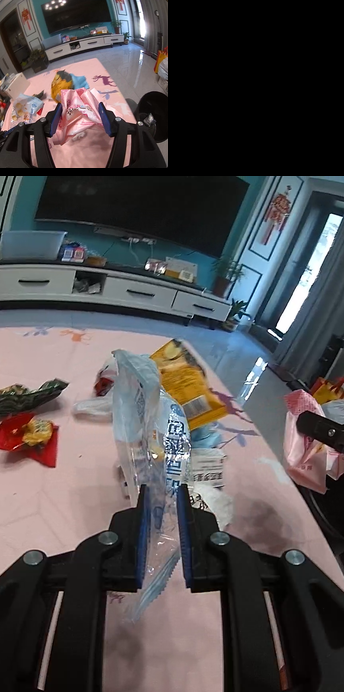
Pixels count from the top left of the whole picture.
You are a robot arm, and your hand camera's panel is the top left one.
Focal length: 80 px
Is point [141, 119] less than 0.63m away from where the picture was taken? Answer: Yes
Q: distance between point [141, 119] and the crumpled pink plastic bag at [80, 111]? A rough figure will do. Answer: Looks like 0.38m.
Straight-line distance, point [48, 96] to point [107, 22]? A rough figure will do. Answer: approx 2.32m
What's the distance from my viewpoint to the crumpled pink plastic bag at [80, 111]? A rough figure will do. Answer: The depth is 0.10m.
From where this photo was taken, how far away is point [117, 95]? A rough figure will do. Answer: I'd say 0.30m.
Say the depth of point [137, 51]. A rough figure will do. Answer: Maybe 1.51m.
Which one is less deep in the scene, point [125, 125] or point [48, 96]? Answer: Point [125, 125] is closest.
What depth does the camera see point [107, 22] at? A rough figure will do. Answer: Somewhere near 1.65m.
